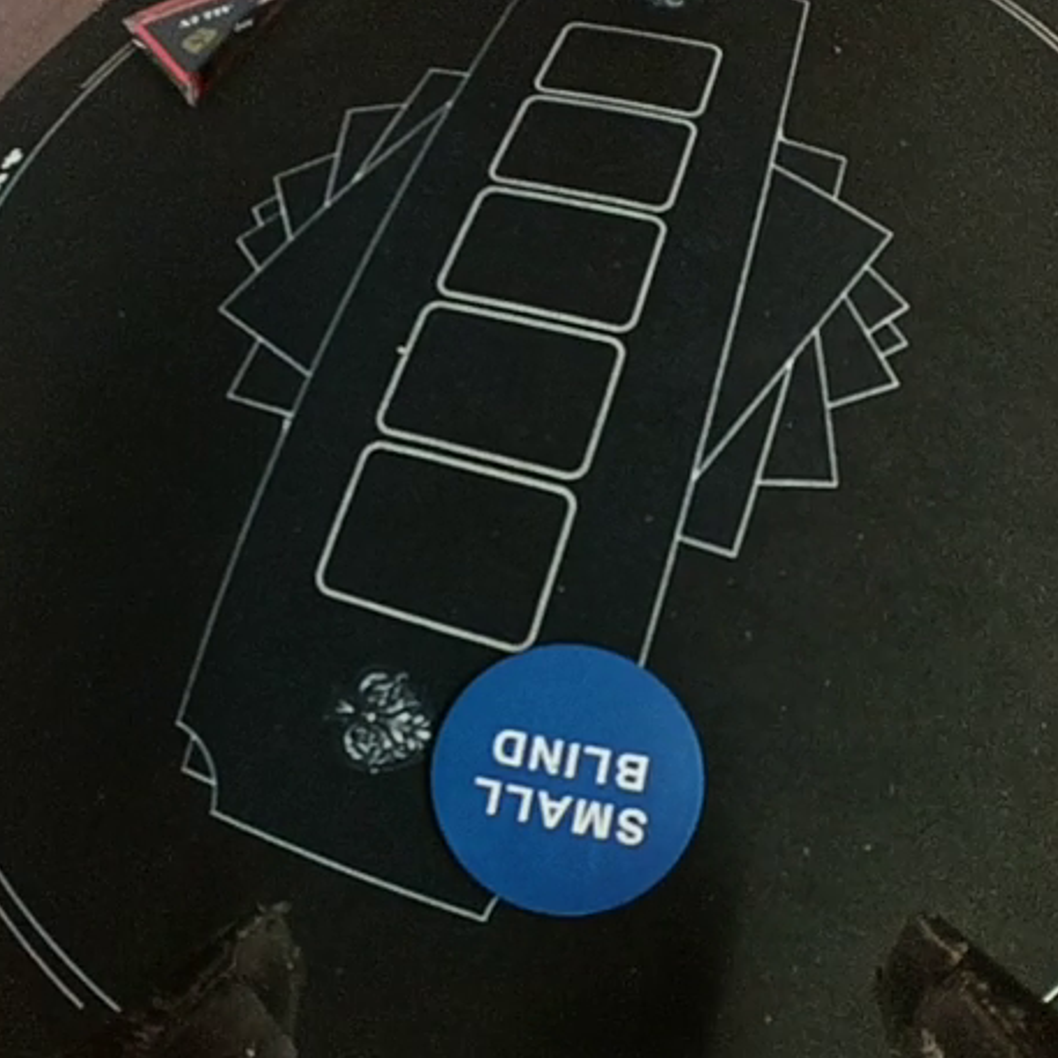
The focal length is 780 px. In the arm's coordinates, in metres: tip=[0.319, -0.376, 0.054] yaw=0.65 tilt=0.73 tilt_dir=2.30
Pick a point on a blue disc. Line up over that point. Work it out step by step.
Blue disc: pixel (568, 765)
Where the gripper would land: (604, 921)
Error right in the image ≈ -0.007 m
Error up in the image ≈ 0.029 m
Image right, in the arm's axes = (cos(yaw), sin(yaw)) = (cos(0.65), sin(0.65)) = (0.796, 0.605)
Image up, in the arm's axes = (-sin(yaw), cos(yaw)) = (-0.605, 0.796)
Move = error right · image right + error up · image up = -0.007 · (0.796, 0.605) + 0.029 · (-0.605, 0.796) = (-0.023, 0.019) m
New position = tip + move = (0.319, -0.376) + (-0.023, 0.019) = (0.296, -0.357) m
Length of the move = √((-0.023)² + 0.019²) = 0.030 m
Lined up before the move (within 0.02 m)? 0.030 ≥ 0.02, so no
